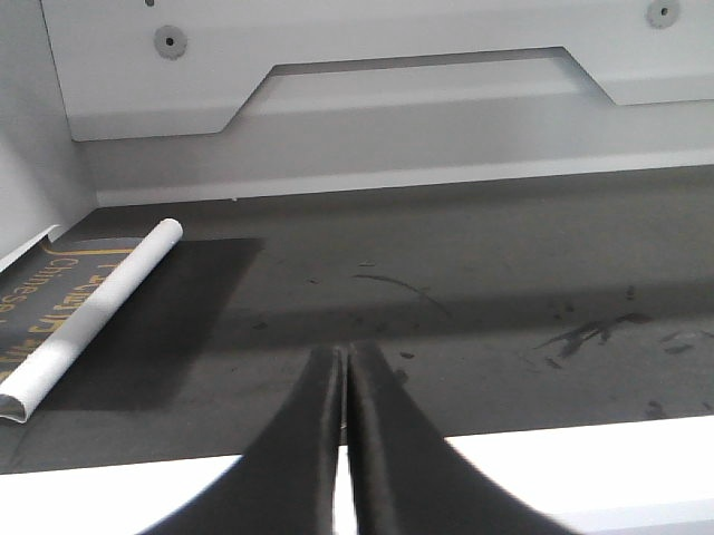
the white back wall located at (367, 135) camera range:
1.01 m
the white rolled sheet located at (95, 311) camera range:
0.56 m
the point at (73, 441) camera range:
0.42 m
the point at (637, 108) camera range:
1.01 m
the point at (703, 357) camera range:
0.47 m
